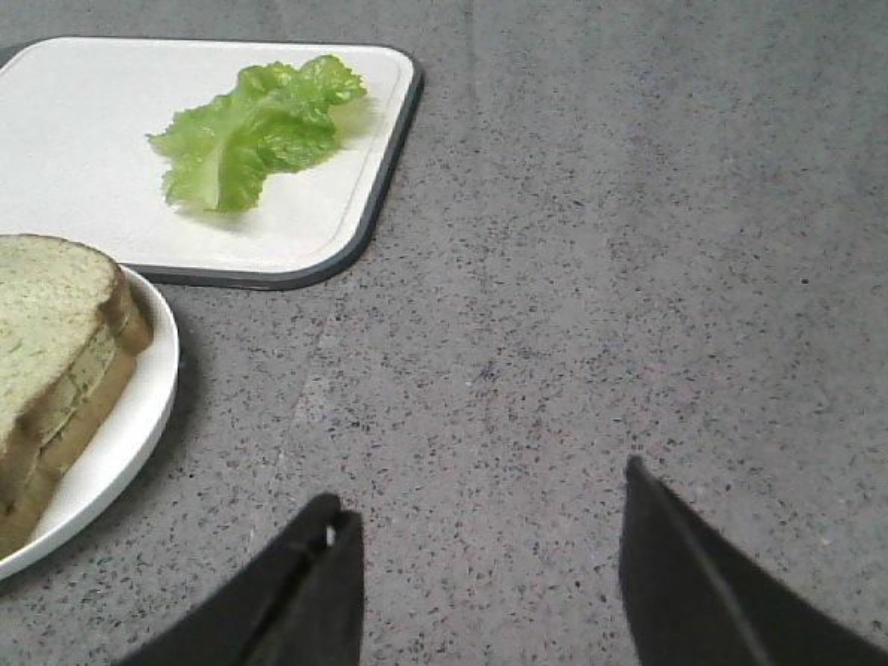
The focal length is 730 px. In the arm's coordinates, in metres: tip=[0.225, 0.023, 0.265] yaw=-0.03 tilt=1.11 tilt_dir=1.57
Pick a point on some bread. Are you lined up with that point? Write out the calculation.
Bread: at (75, 329)
Where the gripper would land, going straight down: below the image
Gap right in the image ≈ -0.179 m
Gap up in the image ≈ 0.163 m
Image right, in the arm's axes = (cos(yaw), sin(yaw)) = (cos(-0.03), sin(-0.03)) = (1.000, -0.030)
Image up, in the arm's axes = (-sin(yaw), cos(yaw)) = (0.030, 1.000)
Move = gap right × image right + gap up × image up = -0.179 × (1.000, -0.030) + 0.163 × (0.030, 1.000) = (-0.174, 0.168) m
Goal = tip + move = (0.225, 0.023) + (-0.174, 0.168) = (0.051, 0.191) m
Length of the move = √((-0.174)² + 0.168²) = 0.242 m
Lined up (within 0.02 m)? 0.242 ≥ 0.02, so no
